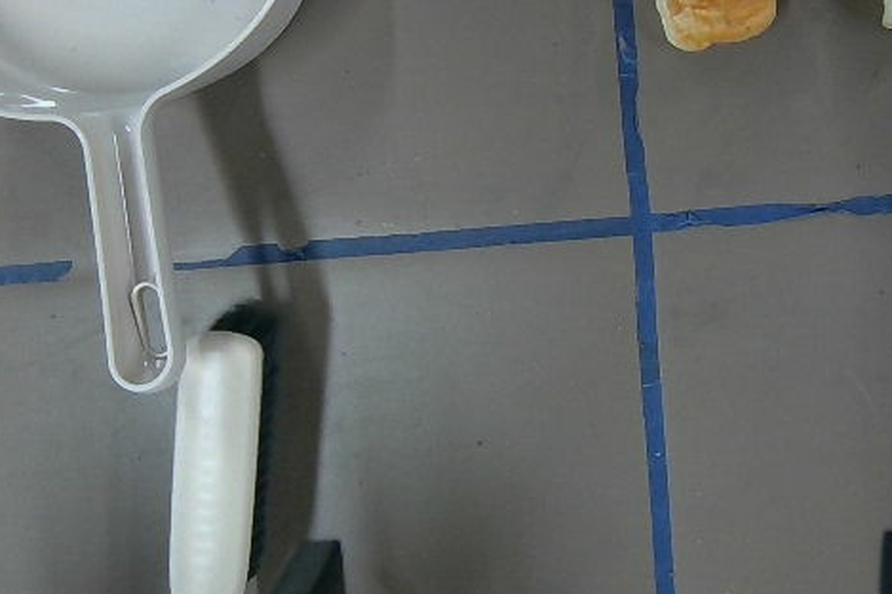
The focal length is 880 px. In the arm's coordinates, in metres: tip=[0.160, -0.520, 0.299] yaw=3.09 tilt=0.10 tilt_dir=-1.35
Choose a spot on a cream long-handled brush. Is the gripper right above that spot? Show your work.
Cream long-handled brush: at (225, 389)
Going straight down, the gripper lands at: (582, 341)
Gap right in the image ≈ -0.173 m
Gap up in the image ≈ -0.014 m
Image right, in the arm's axes = (cos(yaw), sin(yaw)) = (cos(3.09), sin(3.09)) = (-0.999, 0.052)
Image up, in the arm's axes = (-sin(yaw), cos(yaw)) = (-0.052, -0.999)
Move = gap right × image right + gap up × image up = -0.173 × (-0.999, 0.052) + (-0.014) × (-0.052, -0.999) = (0.174, 0.005) m
Goal = tip + move = (0.160, -0.520) + (0.174, 0.005) = (0.334, -0.515) m
Length of the move = √(0.174² + 0.005²) = 0.174 m
Lined up (within 0.02 m)? 0.174 ≥ 0.02, so no
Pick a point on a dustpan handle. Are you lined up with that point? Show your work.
Dustpan handle: at (145, 353)
Going straight down, the gripper lands at: (582, 341)
Gap right in the image ≈ -0.197 m
Gap up in the image ≈ 0.009 m
Image right, in the arm's axes = (cos(yaw), sin(yaw)) = (cos(3.09), sin(3.09)) = (-0.999, 0.052)
Image up, in the arm's axes = (-sin(yaw), cos(yaw)) = (-0.052, -0.999)
Move = gap right × image right + gap up × image up = -0.197 × (-0.999, 0.052) + 0.009 × (-0.052, -0.999) = (0.196, -0.019) m
Goal = tip + move = (0.160, -0.520) + (0.196, -0.019) = (0.356, -0.539) m
Length of the move = √(0.196² + (-0.019)²) = 0.197 m
Lined up (within 0.02 m)? 0.197 ≥ 0.02, so no
